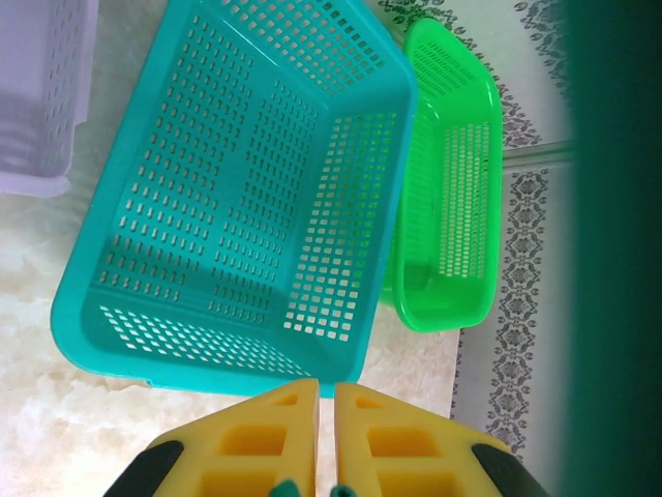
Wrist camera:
[INFO] point x=439, y=325 farther than point x=212, y=367 by (cm): 22.8
[INFO] point x=653, y=110 farther than point x=52, y=173 by (cm): 38.1
[INFO] point x=311, y=143 farther than point x=339, y=379 by (cm): 10.7
[INFO] range to point x=653, y=203 (cm): 66.4
[INFO] range point x=311, y=143 to point x=52, y=173 (cm): 28.2
[INFO] point x=339, y=379–point x=212, y=367 distance (cm): 13.1
